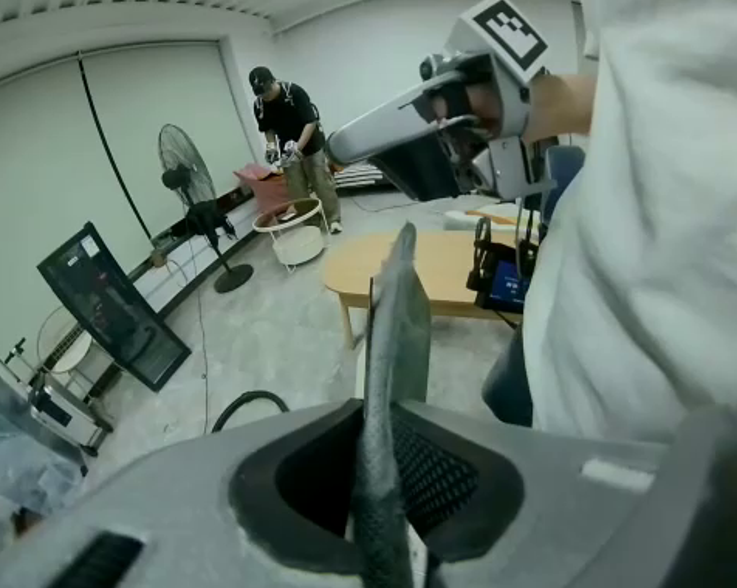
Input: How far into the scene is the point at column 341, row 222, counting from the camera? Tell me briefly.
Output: Approximately 8.2 feet.
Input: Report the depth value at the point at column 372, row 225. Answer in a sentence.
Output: It's 7.6 feet away.
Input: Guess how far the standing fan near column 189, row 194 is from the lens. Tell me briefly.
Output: 5.1 feet or so.
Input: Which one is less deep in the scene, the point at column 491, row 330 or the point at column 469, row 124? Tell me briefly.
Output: The point at column 469, row 124.
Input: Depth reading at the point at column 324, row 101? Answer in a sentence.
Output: I'd say 9.0 feet.
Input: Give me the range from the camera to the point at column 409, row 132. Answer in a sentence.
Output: Its depth is about 0.4 feet.
